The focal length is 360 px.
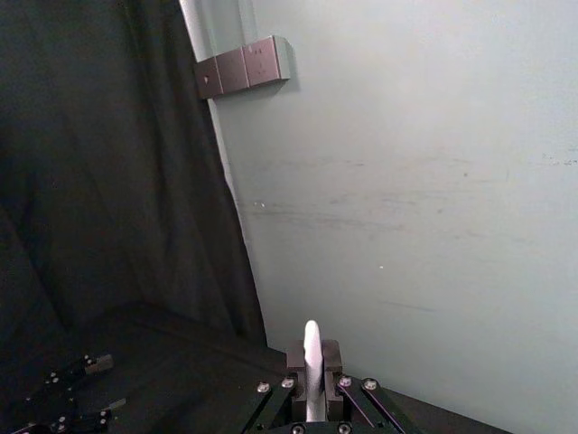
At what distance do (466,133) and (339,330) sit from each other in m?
0.589

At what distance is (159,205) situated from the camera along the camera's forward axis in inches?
37.16

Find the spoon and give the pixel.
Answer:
(310, 348)

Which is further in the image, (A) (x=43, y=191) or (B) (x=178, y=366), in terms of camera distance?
(A) (x=43, y=191)

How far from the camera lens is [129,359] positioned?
69.4 cm

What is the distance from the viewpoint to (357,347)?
0.939 m

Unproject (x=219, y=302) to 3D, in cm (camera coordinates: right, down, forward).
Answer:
(-20.7, 25.3, 106.3)

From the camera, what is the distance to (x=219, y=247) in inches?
40.02

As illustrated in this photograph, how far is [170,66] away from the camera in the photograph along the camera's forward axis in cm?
89.0

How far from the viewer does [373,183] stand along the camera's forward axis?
0.756m

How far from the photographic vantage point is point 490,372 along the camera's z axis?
0.742 m

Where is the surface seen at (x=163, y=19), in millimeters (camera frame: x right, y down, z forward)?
(-307, -486, 865)

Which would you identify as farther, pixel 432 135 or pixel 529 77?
pixel 432 135

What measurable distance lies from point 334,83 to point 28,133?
2.144 feet

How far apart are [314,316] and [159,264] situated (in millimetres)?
452

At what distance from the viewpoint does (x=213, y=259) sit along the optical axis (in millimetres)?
1031

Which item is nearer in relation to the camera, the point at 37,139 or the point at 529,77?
the point at 529,77

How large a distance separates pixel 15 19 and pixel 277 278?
839mm
